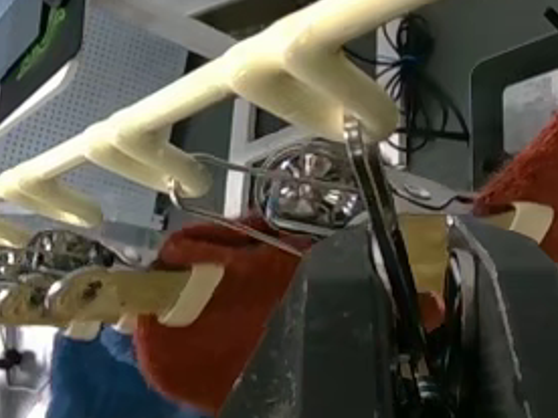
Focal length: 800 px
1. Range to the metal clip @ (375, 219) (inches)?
I'd estimate 3.6 inches.
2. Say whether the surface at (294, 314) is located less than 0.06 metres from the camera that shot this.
No
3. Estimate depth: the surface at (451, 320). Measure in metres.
It's about 0.088 metres away.
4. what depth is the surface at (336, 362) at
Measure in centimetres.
Maybe 6.9 centimetres.
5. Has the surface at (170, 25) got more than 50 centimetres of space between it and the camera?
Yes
